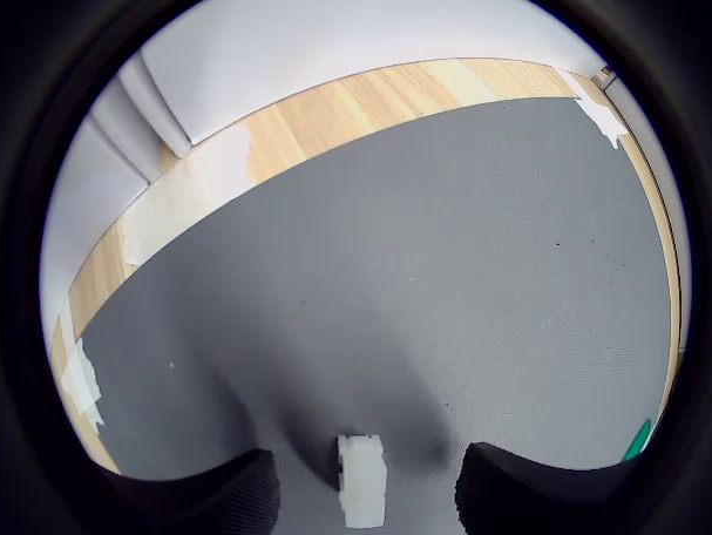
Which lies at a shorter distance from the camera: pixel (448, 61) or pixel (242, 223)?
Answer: pixel (242, 223)
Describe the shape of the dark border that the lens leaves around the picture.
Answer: Dark and rounded, like a fisheye view.
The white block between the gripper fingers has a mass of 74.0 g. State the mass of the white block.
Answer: The white block has a mass of 74.0 g.
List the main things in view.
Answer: A small white block, two dark gripper fingers, a grey surface with a wooden border, pieces of whitish tape, white panels and part of a green object.
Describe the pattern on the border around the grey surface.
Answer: The border has a light wood grain in strips of varying tan shades.
